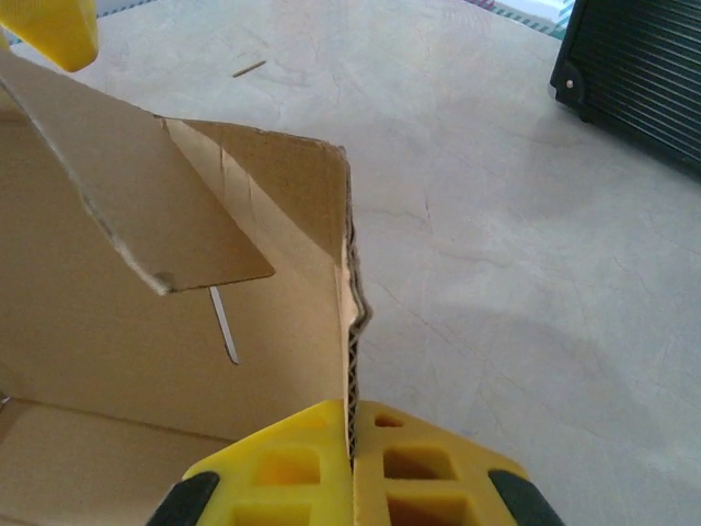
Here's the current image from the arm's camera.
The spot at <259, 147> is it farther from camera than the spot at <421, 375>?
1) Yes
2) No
2
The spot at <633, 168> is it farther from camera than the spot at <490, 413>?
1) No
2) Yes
2
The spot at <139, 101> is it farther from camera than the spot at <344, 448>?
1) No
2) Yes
2
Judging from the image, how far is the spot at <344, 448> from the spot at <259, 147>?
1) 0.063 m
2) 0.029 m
1
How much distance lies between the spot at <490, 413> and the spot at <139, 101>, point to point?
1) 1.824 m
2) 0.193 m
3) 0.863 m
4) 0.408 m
4
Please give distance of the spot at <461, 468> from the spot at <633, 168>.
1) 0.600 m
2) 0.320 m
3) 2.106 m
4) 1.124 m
2
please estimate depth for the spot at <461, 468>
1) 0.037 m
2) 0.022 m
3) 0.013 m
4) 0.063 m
4
